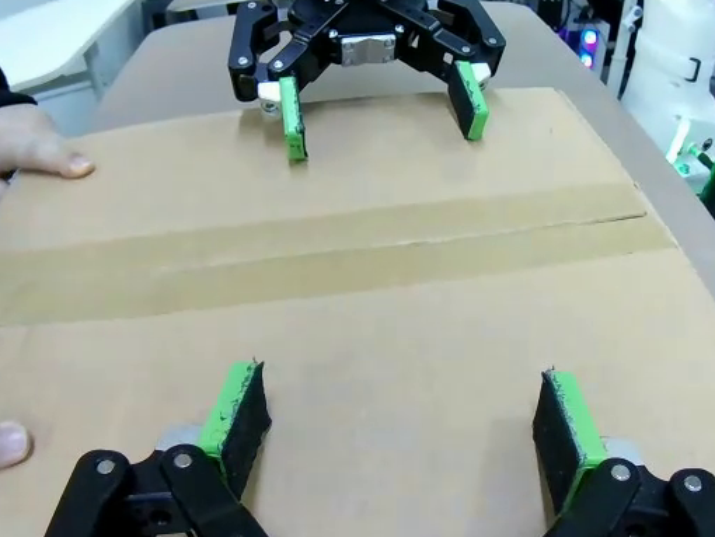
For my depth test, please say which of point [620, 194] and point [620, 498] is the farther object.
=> The more distant is point [620, 194].
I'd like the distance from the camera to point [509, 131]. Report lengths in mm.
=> Looks like 255 mm.
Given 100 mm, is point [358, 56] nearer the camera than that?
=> No.
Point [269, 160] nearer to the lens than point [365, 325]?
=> No.
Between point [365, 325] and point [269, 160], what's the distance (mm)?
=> Approximately 118 mm.
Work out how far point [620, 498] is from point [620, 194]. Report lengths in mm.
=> The distance is about 163 mm.
